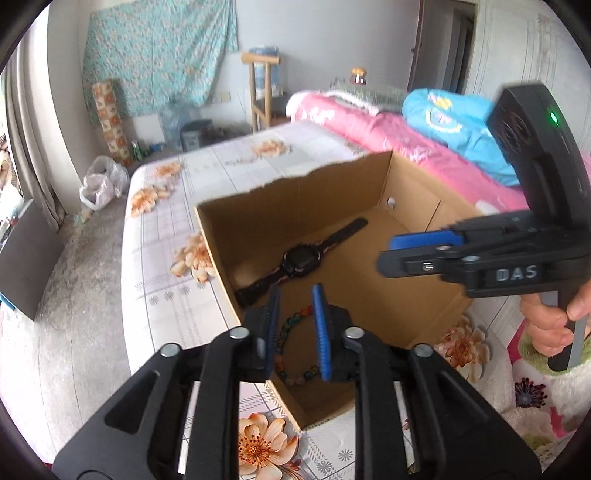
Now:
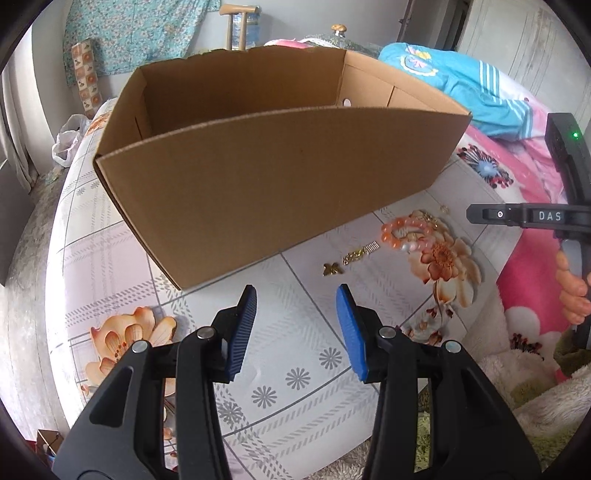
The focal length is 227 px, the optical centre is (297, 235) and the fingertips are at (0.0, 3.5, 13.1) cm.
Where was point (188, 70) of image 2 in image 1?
[253, 202]
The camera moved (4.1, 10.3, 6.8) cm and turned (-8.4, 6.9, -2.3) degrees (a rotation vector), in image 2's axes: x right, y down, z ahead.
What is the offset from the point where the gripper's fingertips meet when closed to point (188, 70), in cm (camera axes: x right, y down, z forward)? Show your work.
Same point in image 1: (253, 202)
Lens distortion: too large to triangulate
Estimated depth ~ 18.7 cm
Right of the camera ~ -12.5 cm
Down from the camera ~ -19.0 cm
Offset = (right, down, depth) - fingertips = (-12.5, -19.0, 18.7) - (0.0, 3.5, 13.1) = (-12.5, -22.5, 5.6) cm
If I closed now, would that point be between the fingertips? no
